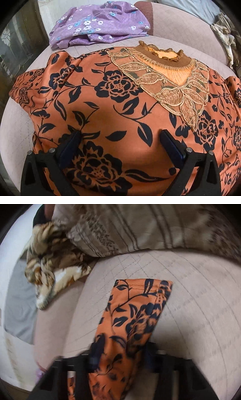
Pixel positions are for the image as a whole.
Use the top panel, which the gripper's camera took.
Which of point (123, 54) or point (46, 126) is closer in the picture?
point (46, 126)

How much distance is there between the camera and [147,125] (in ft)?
0.367

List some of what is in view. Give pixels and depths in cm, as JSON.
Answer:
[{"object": "orange blouse", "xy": [114, 105], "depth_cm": 12.8}]

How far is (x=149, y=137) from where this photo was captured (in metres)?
0.104

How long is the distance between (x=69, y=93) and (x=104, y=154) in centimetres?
11.0

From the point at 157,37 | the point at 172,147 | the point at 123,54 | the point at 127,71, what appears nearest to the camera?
the point at 172,147

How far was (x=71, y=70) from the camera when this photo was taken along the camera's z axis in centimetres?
15.9

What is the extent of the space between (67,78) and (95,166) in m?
0.157

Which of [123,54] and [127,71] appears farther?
[123,54]

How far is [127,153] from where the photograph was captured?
95 mm

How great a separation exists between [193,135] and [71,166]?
6.58 inches

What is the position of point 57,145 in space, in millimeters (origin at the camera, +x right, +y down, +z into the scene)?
(-79, 52, 89)

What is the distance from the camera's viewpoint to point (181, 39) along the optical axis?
31.0 cm

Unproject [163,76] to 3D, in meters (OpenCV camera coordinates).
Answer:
(0.081, -0.052, 0.154)

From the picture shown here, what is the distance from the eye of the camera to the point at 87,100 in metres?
0.132

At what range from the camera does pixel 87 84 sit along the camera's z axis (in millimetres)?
149

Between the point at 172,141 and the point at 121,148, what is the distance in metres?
0.057

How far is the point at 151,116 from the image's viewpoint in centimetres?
11.8
